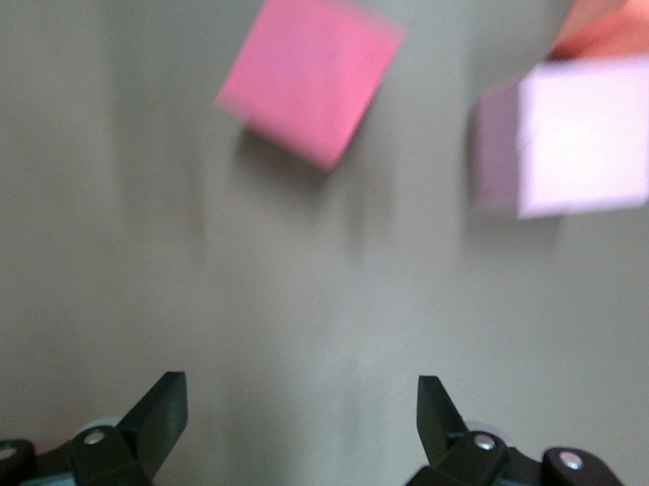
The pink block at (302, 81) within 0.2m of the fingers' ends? Yes.
